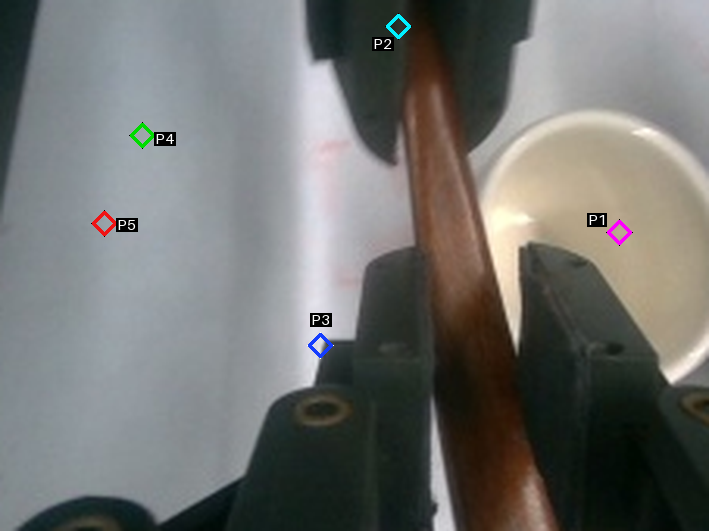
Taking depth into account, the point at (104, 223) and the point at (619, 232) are 14.2 cm apart.
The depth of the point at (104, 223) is 19.5 cm.
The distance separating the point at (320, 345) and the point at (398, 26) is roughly 11.0 cm.
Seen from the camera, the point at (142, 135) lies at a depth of 20.2 cm.
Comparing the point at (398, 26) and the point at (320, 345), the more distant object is the point at (320, 345).
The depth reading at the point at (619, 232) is 17.8 cm.
